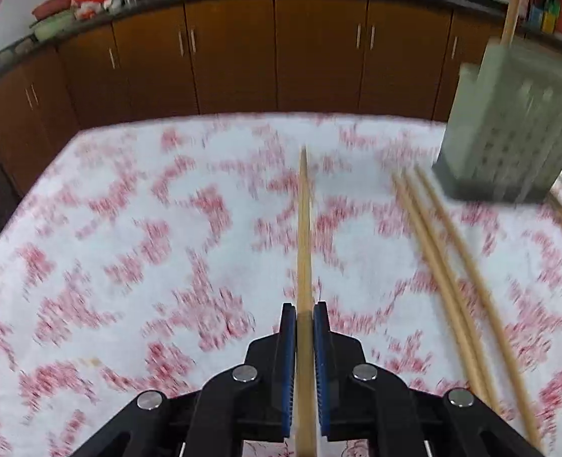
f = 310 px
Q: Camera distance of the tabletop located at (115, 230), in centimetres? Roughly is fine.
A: Roughly 23 centimetres
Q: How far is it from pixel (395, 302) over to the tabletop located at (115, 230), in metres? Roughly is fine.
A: Roughly 0.22 metres
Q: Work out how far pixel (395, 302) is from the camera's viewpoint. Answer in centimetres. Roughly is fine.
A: Roughly 18 centimetres
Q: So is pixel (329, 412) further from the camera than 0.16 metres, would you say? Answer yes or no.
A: No
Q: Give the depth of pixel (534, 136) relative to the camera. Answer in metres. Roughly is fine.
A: Roughly 0.18 metres
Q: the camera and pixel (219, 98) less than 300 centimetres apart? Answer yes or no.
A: Yes
